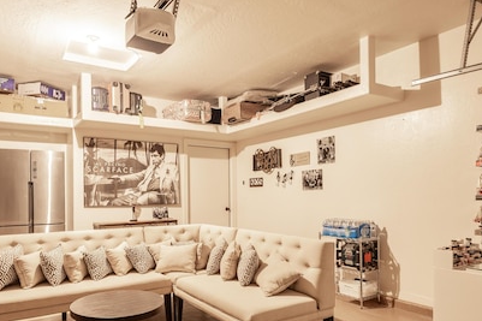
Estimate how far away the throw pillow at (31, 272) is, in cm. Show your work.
Edges: (25, 254), (33, 287)
True span: about 29.1 cm
Span in the image = sqrt((33 - 25)^2 + (287 - 254)^2) = 34 px
Focal length: about 350 px
Depth = focal length * true span / span in the image = 350 * 29.1 / 34 = 299.6 cm
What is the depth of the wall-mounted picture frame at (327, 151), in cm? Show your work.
Edges: (326, 136), (326, 163)
True span: about 36.1 cm
Span in the image = 163 - 136 = 27 px
Depth = focal length * true span / span in the image = 350 * 36.1 / 27 = 468.0 cm
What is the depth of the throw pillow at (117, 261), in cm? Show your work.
Edges: (121, 243), (126, 274)
True span: about 31.3 cm
Span in the image = sqrt((126 - 121)^2 + (274 - 243)^2) = 31 px
Depth = focal length * true span / span in the image = 350 * 31.3 / 31 = 353.4 cm
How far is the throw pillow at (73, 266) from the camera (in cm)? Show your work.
Edges: (78, 247), (79, 282)
True span: about 31.9 cm
Span in the image = sqrt((79 - 78)^2 + (282 - 247)^2) = 35 px
Depth = focal length * true span / span in the image = 350 * 31.9 / 35 = 319.0 cm
